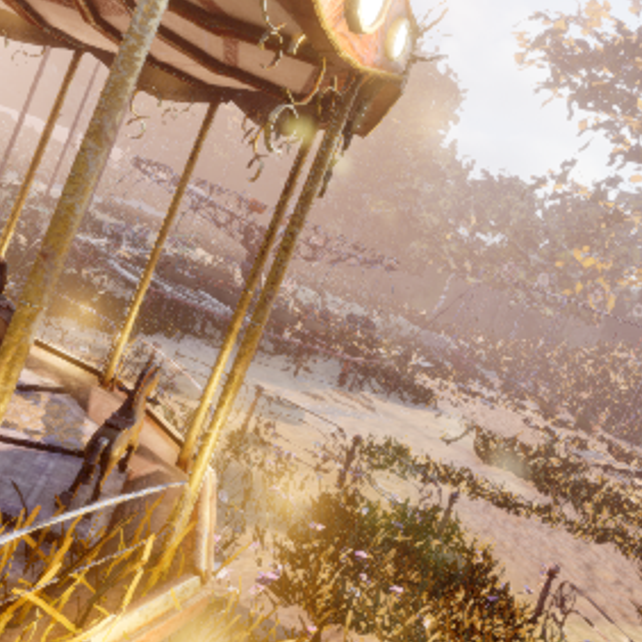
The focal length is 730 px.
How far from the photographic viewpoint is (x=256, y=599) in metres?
7.90

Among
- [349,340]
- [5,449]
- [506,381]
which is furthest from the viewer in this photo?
[506,381]

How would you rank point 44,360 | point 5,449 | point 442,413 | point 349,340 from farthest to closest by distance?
point 349,340 → point 442,413 → point 44,360 → point 5,449

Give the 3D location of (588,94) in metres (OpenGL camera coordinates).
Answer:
(16.91, 14.30, -43.42)

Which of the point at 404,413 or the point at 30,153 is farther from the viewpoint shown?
the point at 30,153

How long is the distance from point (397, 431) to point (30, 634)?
15128 millimetres

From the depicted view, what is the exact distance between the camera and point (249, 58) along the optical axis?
5.39 m

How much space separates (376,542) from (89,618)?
5957 millimetres

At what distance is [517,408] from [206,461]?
3202 cm

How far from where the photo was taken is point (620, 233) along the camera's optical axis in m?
71.8

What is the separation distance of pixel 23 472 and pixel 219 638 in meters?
2.14

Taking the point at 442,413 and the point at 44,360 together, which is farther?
the point at 442,413

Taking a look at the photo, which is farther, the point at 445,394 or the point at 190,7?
the point at 445,394

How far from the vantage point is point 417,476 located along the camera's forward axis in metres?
14.8

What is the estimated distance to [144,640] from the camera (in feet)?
13.6

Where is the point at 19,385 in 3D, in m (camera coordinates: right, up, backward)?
(-2.87, -0.59, -7.44)

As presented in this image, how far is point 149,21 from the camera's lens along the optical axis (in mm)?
2712

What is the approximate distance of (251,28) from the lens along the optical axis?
444 cm

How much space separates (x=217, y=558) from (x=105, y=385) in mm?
2562

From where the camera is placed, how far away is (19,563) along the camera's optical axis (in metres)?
4.51

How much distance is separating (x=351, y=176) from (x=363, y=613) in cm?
7380

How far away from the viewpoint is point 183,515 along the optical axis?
15.2 ft

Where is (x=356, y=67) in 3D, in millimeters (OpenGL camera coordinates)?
(198, 1323, -3687)
